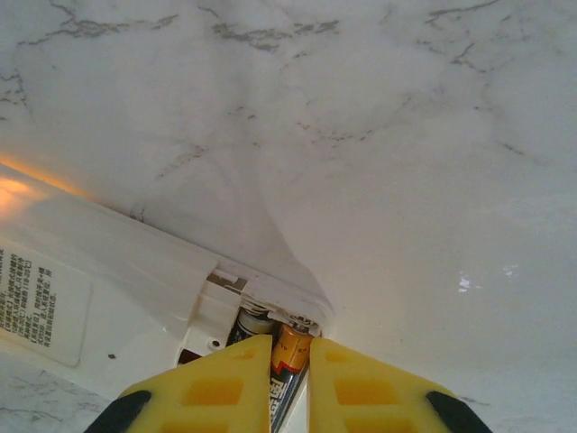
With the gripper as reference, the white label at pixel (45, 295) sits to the left.
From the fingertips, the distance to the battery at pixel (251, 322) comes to 1.5 cm.
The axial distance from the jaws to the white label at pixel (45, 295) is 0.6 cm.
